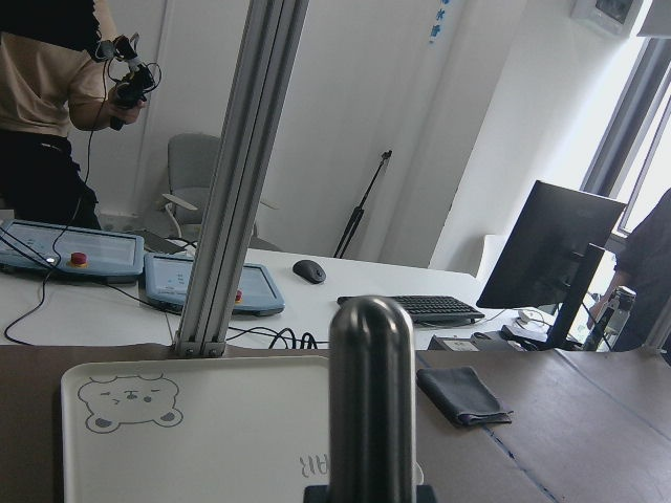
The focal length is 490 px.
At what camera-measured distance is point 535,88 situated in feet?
7.797

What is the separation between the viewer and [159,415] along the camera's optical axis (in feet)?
1.826

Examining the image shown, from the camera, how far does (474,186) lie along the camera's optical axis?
2.462m

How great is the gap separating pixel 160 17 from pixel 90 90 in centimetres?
85.5

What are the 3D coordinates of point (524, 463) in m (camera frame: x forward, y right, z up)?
(0.676, 0.262, -0.291)

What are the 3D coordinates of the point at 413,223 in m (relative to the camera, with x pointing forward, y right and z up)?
(2.635, 0.419, 0.166)

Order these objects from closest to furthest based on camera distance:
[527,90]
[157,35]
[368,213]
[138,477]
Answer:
[138,477]
[157,35]
[527,90]
[368,213]

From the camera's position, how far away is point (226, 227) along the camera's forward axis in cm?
63.0

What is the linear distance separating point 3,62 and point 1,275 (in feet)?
2.615

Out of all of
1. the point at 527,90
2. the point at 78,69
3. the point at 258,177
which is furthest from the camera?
the point at 527,90

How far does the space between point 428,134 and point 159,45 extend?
1378 millimetres

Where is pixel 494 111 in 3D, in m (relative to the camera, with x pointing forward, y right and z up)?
(2.321, 0.754, 0.680)

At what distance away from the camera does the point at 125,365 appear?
609 mm

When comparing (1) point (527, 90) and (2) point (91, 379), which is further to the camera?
(1) point (527, 90)

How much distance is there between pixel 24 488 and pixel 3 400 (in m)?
0.126

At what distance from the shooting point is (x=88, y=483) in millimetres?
447

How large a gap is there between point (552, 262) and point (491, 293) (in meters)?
0.212

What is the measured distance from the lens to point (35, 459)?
45.5 cm

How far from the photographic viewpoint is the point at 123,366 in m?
0.608

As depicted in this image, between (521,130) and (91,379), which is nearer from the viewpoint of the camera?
(91,379)

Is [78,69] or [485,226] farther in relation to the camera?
[485,226]

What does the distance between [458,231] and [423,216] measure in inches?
7.86

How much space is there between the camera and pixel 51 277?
0.968 m
